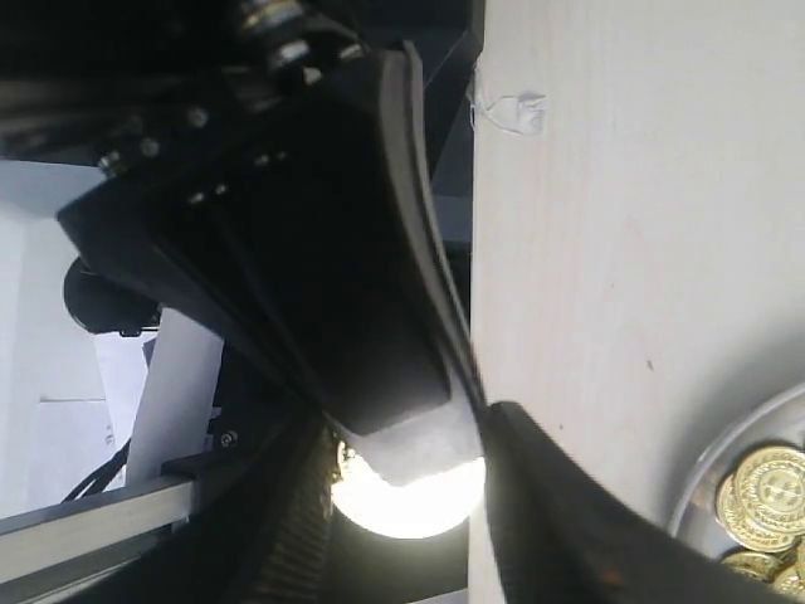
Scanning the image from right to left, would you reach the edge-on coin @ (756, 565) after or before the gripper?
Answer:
before
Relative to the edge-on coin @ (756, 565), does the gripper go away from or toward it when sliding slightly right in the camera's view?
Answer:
toward
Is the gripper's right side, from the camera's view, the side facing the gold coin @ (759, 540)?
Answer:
yes
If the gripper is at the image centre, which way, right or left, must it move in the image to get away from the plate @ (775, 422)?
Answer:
left
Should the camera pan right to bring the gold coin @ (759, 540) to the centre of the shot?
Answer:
yes
